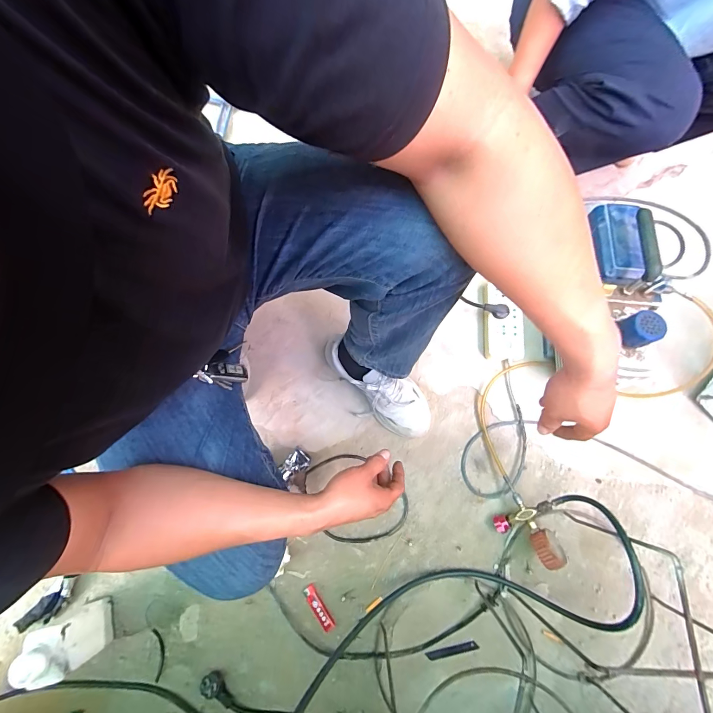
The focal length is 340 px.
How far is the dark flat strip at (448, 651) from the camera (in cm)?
63.1
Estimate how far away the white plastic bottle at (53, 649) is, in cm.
57.7
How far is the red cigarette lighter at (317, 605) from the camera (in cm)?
64.9
